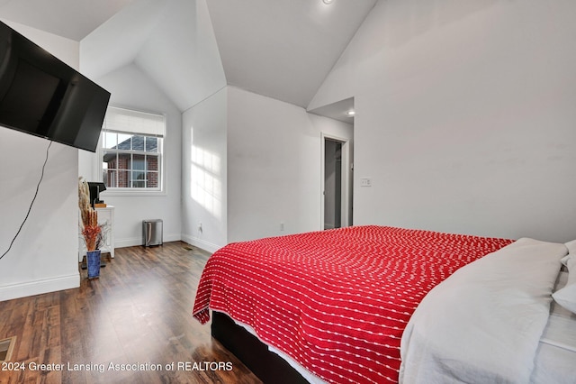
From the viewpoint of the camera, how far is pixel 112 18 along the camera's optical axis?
2842mm

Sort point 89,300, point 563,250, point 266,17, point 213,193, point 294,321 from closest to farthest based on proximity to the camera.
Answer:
point 294,321, point 563,250, point 89,300, point 266,17, point 213,193

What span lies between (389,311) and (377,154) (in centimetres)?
301

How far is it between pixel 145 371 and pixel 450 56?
3.87 metres

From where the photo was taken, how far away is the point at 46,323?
1.98 metres

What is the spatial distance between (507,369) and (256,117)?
3.95m

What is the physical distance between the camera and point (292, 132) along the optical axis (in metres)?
4.54

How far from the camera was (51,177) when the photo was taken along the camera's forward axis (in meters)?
2.56

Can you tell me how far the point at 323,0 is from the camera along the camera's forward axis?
11.1ft

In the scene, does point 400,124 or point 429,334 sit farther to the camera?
point 400,124

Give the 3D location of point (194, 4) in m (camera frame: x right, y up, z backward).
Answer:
(-1.07, 2.15, -3.10)

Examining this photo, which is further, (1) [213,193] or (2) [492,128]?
(1) [213,193]

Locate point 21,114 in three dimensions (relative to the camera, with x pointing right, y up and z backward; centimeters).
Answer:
(-188, 54, -190)

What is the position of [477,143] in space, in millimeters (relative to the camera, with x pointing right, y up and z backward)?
(1951, 496, -2777)

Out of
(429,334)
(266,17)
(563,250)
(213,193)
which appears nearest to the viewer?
(429,334)

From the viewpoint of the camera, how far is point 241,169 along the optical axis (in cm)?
394

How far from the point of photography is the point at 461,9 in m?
2.90

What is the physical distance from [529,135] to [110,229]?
502cm

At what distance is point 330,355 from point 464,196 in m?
2.66

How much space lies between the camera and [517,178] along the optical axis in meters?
2.55

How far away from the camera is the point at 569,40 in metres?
2.32

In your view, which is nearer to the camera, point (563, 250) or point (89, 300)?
point (563, 250)

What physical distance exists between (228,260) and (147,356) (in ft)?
2.53
